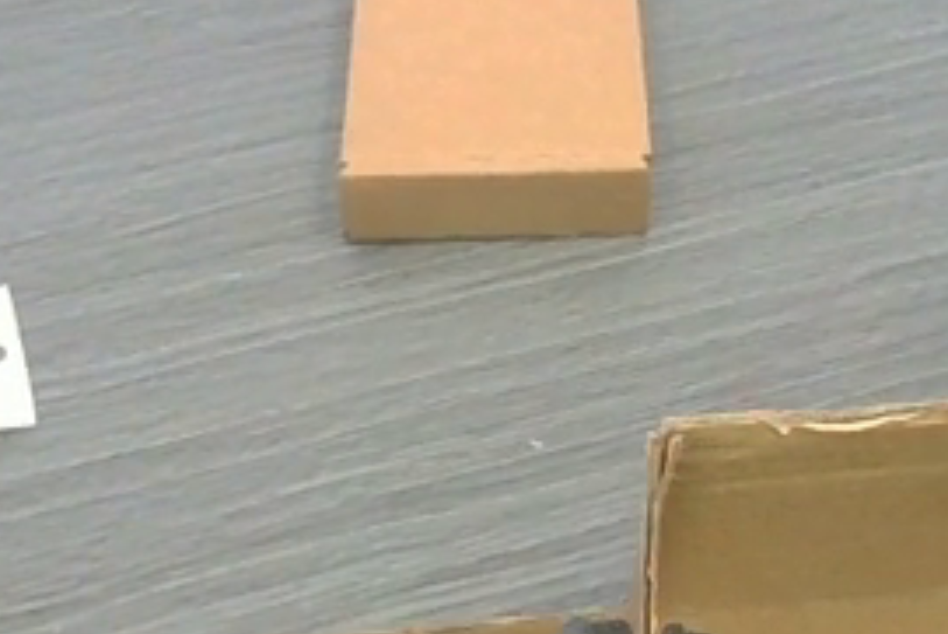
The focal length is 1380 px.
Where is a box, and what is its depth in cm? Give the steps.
Location: (501, 117)
Opposite edges: (351, 61), (641, 53)
Apparent span = sqrt((641 - 351)**2 + (61 - 53)**2) = 290 px
True span ~ 8.1 cm
Depth = focal length * true span / apparent span = 1380 * 8.1 / 290 = 38.5 cm
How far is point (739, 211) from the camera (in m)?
0.39
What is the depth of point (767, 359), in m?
0.36
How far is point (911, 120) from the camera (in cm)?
41.2
